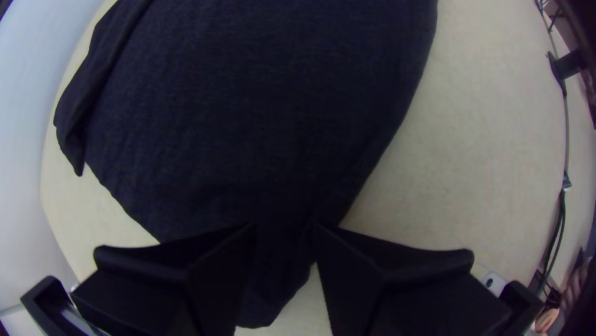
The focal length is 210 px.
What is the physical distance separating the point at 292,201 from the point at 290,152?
29 mm

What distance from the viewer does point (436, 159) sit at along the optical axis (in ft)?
0.349

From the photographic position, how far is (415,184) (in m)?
0.109

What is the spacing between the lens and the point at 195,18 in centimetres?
13.7

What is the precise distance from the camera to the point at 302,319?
0.121 meters

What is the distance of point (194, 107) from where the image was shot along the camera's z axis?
0.455 ft

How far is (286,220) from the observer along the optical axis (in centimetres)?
12.5

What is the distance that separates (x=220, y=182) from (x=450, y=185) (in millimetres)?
148

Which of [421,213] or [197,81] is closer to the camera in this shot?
[421,213]

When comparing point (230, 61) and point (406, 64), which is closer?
point (406, 64)

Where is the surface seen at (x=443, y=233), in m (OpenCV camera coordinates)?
(0.102, 0.039, 0.104)

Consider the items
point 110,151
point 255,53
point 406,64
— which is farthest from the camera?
point 110,151

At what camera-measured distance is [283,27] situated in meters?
0.123

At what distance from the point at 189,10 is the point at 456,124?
23.2 centimetres

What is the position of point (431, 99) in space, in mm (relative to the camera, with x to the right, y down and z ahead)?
(95, -46, 107)

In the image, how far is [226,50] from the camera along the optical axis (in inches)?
5.20

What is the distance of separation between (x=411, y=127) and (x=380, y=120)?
0.021m

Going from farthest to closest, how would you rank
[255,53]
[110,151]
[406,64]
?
[110,151] → [255,53] → [406,64]

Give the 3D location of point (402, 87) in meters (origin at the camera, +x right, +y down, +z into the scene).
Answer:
(0.073, -0.052, 0.109)

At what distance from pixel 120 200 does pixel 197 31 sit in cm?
15.9

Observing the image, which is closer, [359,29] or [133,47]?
[359,29]

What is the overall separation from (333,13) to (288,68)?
2.21 inches

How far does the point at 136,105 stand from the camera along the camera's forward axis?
0.148 m
